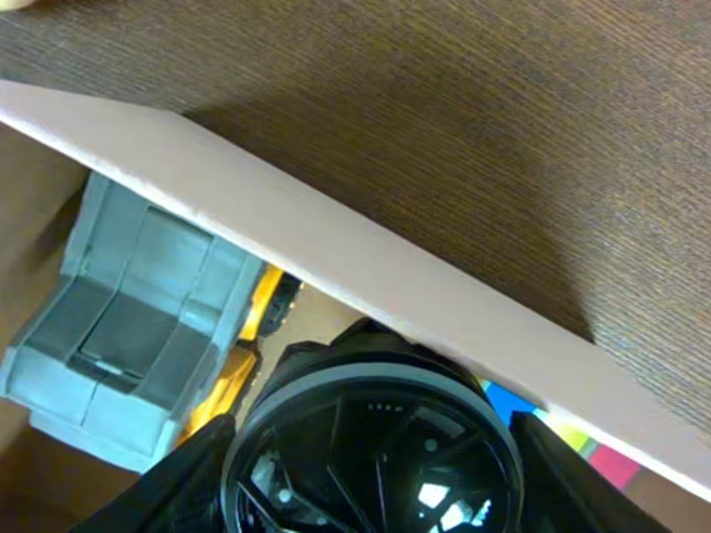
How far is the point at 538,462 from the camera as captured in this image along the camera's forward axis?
0.076 meters

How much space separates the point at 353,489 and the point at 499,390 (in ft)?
0.119

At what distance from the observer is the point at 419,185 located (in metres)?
0.180

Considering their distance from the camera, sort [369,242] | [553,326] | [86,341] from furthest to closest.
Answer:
[553,326]
[369,242]
[86,341]

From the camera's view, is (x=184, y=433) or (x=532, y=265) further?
(x=532, y=265)

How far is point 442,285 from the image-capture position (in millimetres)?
136

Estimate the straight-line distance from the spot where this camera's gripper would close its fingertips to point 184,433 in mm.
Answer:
53

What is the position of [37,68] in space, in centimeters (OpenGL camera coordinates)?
(-11.6, 7.2, -17.5)

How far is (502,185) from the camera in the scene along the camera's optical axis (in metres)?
0.179

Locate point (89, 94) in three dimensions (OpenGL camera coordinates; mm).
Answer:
(-98, 63, -176)

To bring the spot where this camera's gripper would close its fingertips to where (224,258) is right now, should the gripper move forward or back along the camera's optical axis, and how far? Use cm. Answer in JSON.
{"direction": "forward", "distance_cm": 2.6}

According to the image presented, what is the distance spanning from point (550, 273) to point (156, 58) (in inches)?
6.58

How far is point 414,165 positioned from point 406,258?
49 mm

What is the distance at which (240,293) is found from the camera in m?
0.123

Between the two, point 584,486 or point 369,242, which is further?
point 369,242

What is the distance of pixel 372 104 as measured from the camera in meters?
0.173

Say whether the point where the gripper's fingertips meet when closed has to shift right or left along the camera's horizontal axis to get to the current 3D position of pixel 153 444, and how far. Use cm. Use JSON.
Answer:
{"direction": "left", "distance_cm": 5.1}

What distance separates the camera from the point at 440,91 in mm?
172

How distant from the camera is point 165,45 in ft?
0.562

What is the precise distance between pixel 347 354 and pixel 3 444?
6.53 inches

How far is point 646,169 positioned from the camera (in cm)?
17.5

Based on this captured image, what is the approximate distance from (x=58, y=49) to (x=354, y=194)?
0.119 metres

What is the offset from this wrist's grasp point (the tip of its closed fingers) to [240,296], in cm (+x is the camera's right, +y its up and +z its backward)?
(-3.0, 2.7, -2.8)

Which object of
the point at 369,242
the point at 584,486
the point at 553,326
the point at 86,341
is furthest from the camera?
the point at 553,326

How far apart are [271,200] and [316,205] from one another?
1.17 inches

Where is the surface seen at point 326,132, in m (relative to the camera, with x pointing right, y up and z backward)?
(-0.010, 0.049, -0.176)

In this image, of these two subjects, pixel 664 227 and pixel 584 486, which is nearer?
pixel 584 486
